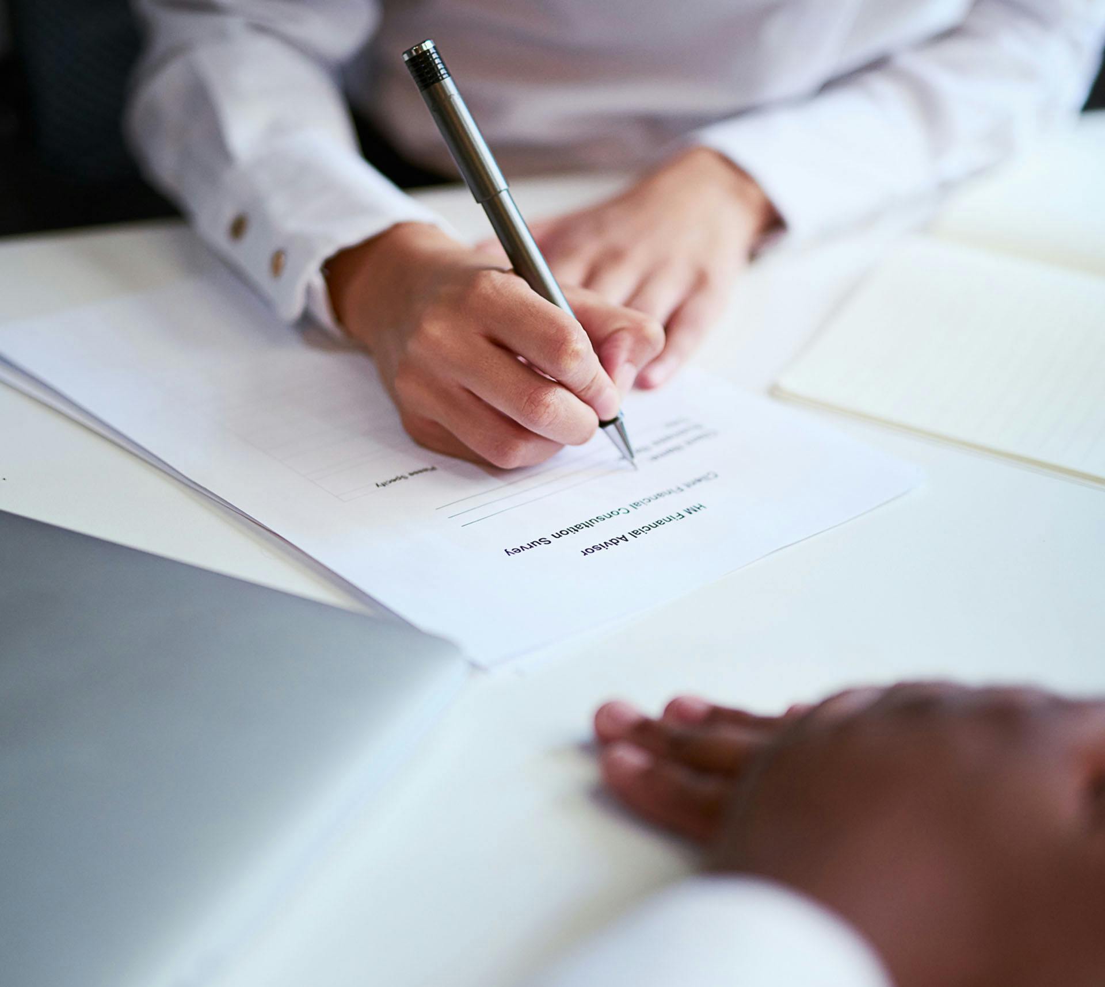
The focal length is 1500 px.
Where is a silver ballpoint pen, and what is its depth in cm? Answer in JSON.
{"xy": [493, 190], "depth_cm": 41.7}
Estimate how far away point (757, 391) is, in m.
0.463
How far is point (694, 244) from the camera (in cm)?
51.7
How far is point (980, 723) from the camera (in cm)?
30.0
